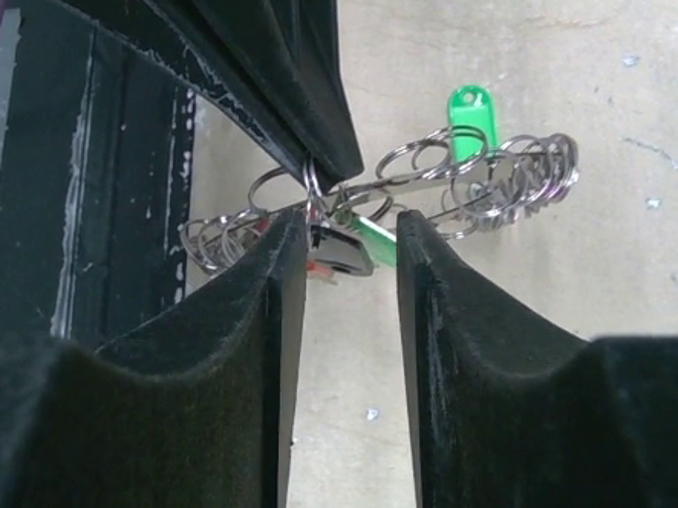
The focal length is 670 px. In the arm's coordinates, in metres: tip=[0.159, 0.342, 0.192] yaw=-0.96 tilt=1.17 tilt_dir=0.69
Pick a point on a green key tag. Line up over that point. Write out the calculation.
Green key tag: at (469, 101)
Spot straight below the gripper: (377, 244)
Offset right in the picture ≈ 0.027 m
Offset up in the picture ≈ 0.089 m
Picture right, in the arm's axes = (cos(yaw), sin(yaw)) = (cos(-0.96), sin(-0.96)) = (0.574, -0.819)
Picture up, in the arm's axes = (-sin(yaw), cos(yaw)) = (0.819, 0.574)
Move = offset right · picture right + offset up · picture up = 0.027 · (0.574, -0.819) + 0.089 · (0.819, 0.574) = (0.088, 0.029) m
Goal = tip + move = (0.159, 0.342) + (0.088, 0.029) = (0.247, 0.371) m
Distance to move = √(0.088² + 0.029²) = 0.093 m
Lined up already (within 0.02 m)? 0.093 ≥ 0.02, so no
